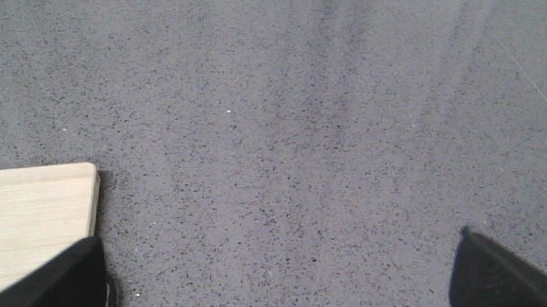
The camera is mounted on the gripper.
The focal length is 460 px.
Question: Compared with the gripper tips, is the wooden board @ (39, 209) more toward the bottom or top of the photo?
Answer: top

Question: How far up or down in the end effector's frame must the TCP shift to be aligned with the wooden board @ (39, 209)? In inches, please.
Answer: down 4.0 inches

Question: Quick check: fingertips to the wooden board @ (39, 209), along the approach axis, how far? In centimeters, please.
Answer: approx. 21.8 centimeters

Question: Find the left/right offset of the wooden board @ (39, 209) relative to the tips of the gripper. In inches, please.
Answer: left 7.3 inches

